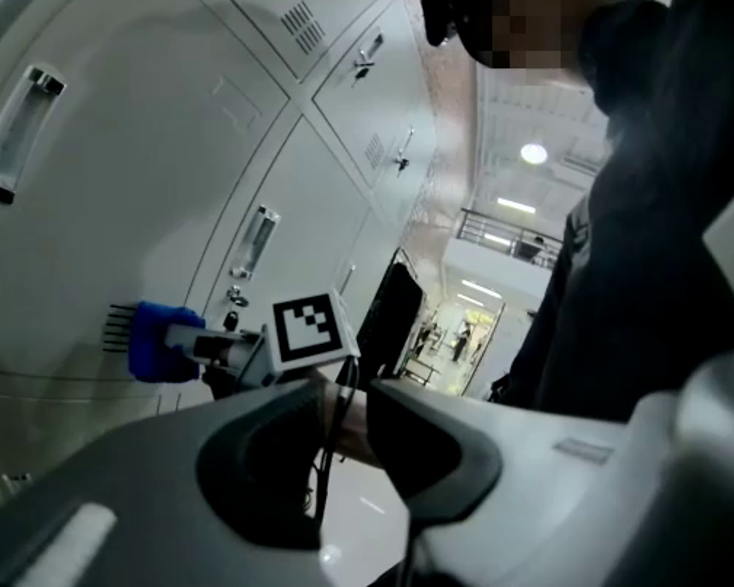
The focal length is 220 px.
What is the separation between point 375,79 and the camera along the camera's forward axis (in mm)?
330

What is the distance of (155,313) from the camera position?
0.163 m

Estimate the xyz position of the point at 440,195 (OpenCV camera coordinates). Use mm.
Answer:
(932, -1195, 2554)

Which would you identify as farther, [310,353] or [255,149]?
[255,149]

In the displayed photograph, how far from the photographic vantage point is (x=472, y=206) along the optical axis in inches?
189.02

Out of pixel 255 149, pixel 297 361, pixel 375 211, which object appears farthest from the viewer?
pixel 375 211

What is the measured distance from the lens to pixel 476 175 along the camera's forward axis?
4227 millimetres

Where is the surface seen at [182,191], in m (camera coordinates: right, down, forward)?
(-0.186, -0.104, 0.166)

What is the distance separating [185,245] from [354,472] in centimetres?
180.1

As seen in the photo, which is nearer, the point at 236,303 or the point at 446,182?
the point at 236,303

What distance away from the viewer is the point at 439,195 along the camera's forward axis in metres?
2.488

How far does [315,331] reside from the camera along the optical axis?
17.9 cm

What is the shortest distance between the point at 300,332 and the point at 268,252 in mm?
184

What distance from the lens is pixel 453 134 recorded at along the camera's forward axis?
7.416 ft

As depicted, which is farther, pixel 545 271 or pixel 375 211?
pixel 545 271

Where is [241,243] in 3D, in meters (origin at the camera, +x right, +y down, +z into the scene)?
(-0.165, -0.065, 0.256)

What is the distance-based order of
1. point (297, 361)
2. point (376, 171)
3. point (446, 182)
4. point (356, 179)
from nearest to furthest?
point (297, 361), point (356, 179), point (376, 171), point (446, 182)

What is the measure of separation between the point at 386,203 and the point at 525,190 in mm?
4816

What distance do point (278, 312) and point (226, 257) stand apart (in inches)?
5.42

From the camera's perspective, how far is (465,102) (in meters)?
2.309

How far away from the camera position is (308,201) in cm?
33.3

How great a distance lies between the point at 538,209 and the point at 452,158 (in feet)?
8.973

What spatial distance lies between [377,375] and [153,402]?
144.6 cm
